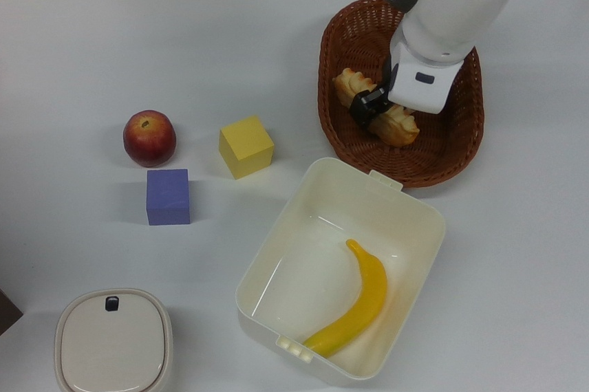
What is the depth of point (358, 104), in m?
0.846
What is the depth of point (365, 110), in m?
0.829
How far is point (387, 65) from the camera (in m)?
0.796
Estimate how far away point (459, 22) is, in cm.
63.9
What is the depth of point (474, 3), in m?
0.614
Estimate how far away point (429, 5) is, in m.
0.650
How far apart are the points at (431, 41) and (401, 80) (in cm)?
5.5
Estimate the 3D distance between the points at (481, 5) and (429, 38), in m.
0.077
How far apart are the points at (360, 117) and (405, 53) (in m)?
0.142
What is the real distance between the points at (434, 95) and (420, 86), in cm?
1.9
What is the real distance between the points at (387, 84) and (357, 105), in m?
0.052
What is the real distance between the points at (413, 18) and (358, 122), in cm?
20.2
